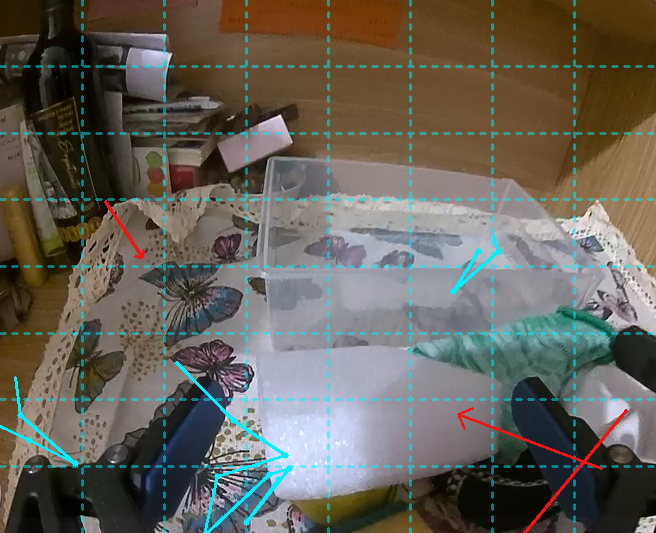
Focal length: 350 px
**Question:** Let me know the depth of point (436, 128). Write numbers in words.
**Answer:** Forty-one centimetres.

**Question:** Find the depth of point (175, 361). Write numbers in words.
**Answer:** Twenty centimetres.

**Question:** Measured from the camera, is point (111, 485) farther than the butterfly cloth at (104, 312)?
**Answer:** No.

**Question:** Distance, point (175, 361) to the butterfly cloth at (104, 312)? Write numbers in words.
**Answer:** Eight centimetres.

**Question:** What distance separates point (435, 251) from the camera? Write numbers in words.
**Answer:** Thirty-four centimetres.

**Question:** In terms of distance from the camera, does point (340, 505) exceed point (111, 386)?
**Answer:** No.

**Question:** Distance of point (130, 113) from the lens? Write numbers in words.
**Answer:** Twenty-four centimetres.

